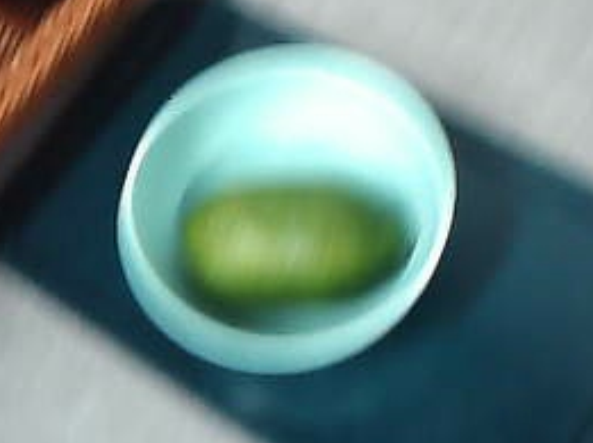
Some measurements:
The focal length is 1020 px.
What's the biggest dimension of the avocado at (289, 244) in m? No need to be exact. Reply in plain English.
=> It comes to about 0.08 m.
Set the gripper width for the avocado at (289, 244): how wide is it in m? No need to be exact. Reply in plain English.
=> 0.04 m
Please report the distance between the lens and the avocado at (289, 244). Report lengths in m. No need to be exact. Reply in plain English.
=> The depth is 0.37 m.
